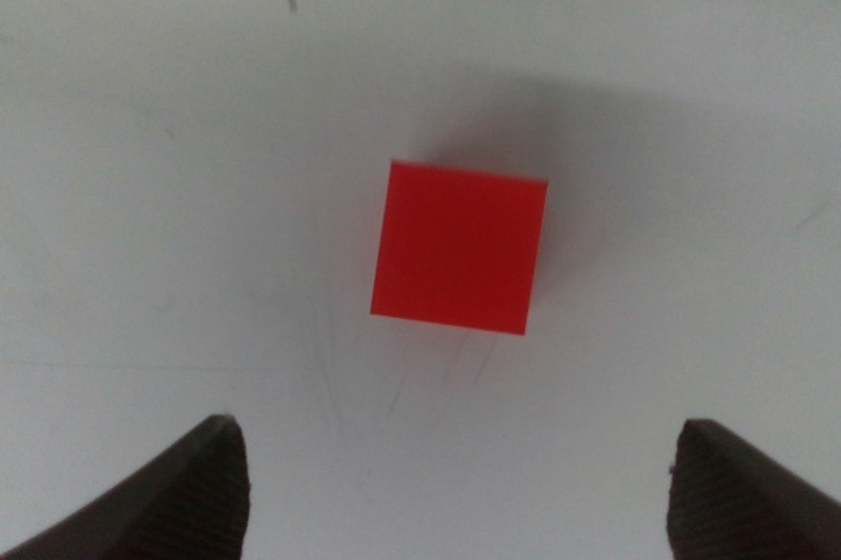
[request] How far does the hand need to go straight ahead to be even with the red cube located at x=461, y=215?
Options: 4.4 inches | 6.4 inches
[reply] 4.4 inches
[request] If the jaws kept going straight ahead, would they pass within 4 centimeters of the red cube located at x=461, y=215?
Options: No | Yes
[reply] Yes
